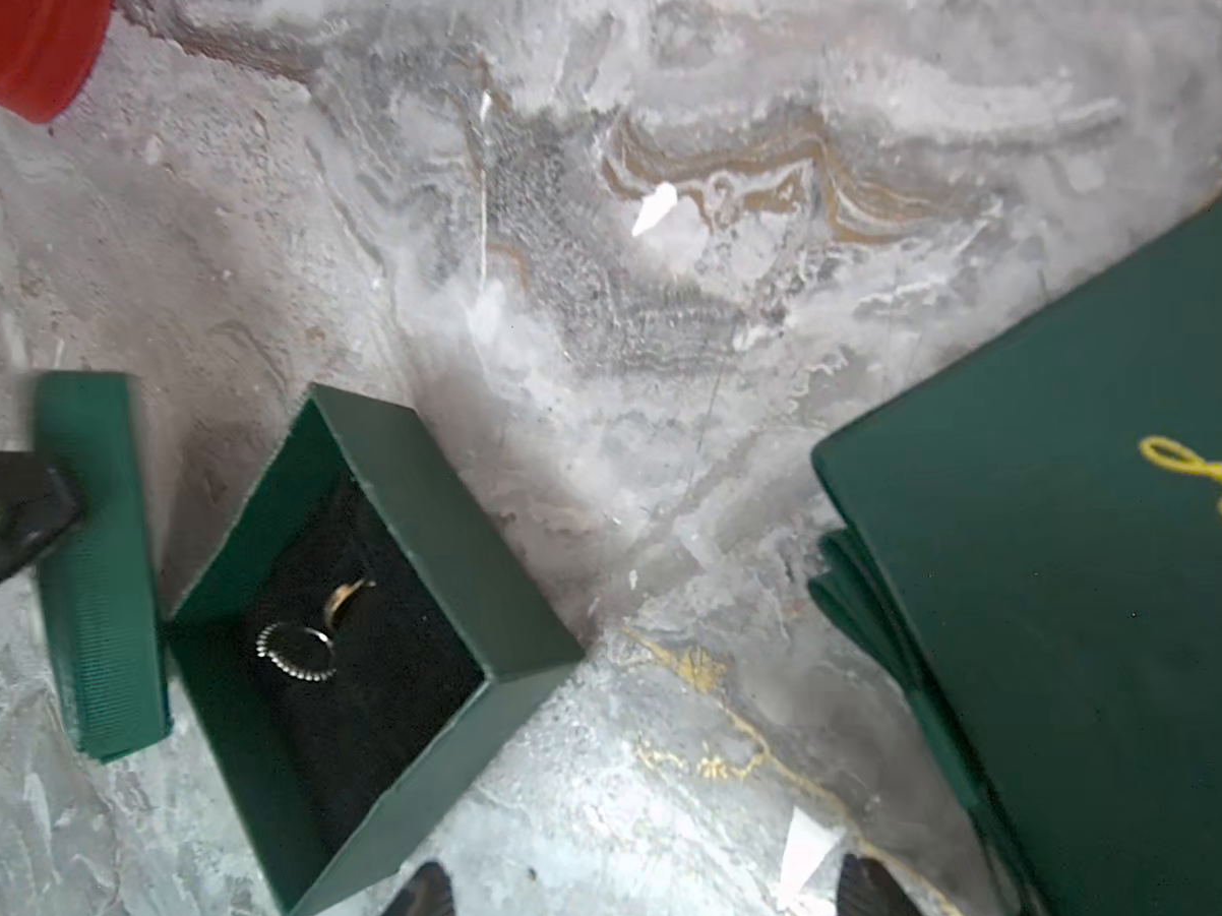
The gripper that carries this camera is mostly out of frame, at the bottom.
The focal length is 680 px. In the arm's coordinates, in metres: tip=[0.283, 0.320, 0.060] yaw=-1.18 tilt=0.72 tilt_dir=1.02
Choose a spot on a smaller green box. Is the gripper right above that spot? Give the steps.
Smaller green box: at (359, 441)
Going straight down, the gripper lands at: (766, 805)
Gap right in the picture ~ -0.080 m
Gap up in the picture ~ 0.070 m
Picture right, in the arm's axes = (cos(yaw), sin(yaw)) = (cos(-1.18), sin(-1.18)) = (0.381, -0.925)
Picture up, in the arm's axes = (-sin(yaw), cos(yaw)) = (0.925, 0.381)
Move = gap right * picture right + gap up * picture up = -0.080 * (0.381, -0.925) + 0.070 * (0.925, 0.381) = (0.034, 0.101) m
Goal = tip + move = (0.283, 0.320) + (0.034, 0.101) = (0.317, 0.421) m
Length of the move = sqrt(0.034**2 + 0.101**2) = 0.107 m
Lined up (within 0.02 m)? 0.107 >= 0.02, so no
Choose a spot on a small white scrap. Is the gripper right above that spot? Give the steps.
Small white scrap: at (812, 836)
Going straight down, the gripper lands at: (766, 805)
Gap right in the picture ~ 0.009 m
Gap up in the picture ~ -0.004 m
Picture right, in the arm's axes = (cos(yaw), sin(yaw)) = (cos(-1.18), sin(-1.18)) = (0.381, -0.925)
Picture up, in the arm's axes = (-sin(yaw), cos(yaw)) = (0.925, 0.381)
Move = gap right * picture right + gap up * picture up = 0.009 * (0.381, -0.925) + (-0.004) * (0.925, 0.381) = (0.000, -0.010) m
Goal = tip + move = (0.283, 0.320) + (0.000, -0.010) = (0.283, 0.310) m
Length of the move = sqrt(0.000**2 + (-0.010)**2) = 0.010 m
Lined up (within 0.02 m)? 0.010 < 0.02, so yes
